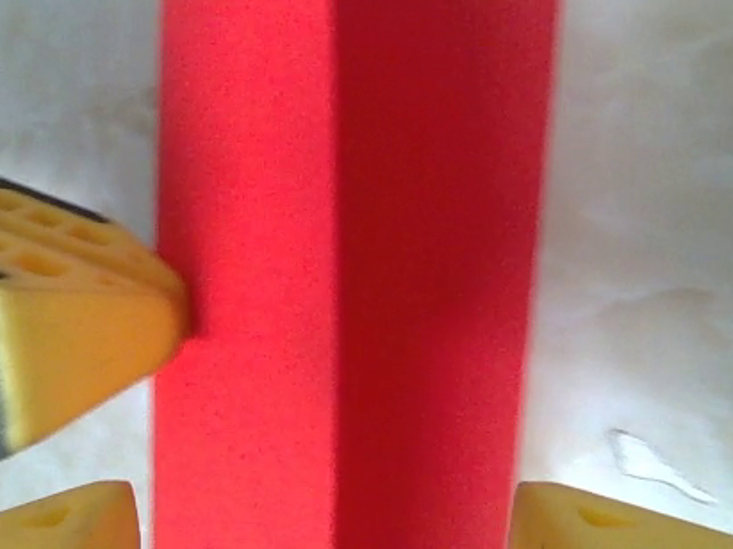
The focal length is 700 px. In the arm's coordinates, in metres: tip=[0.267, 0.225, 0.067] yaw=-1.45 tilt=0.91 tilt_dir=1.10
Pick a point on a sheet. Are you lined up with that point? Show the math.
Sheet: at (357, 264)
Spot straight below the gripper: (544, 439)
Gap right in the picture ~ -0.046 m
Gap up in the picture ~ 0.033 m
Picture right, in the arm's axes = (cos(yaw), sin(yaw)) = (cos(-1.45), sin(-1.45)) = (0.121, -0.993)
Picture up, in the arm's axes = (-sin(yaw), cos(yaw)) = (0.993, 0.121)
Move = gap right * picture right + gap up * picture up = -0.046 * (0.121, -0.993) + 0.033 * (0.993, 0.121) = (0.027, 0.050) m
New position = tip + move = (0.267, 0.225) + (0.027, 0.050) = (0.294, 0.275) m
Length of the move = sqrt(0.027**2 + 0.050**2) = 0.057 m
Lined up (within 0.02 m)? 0.057 >= 0.02, so no
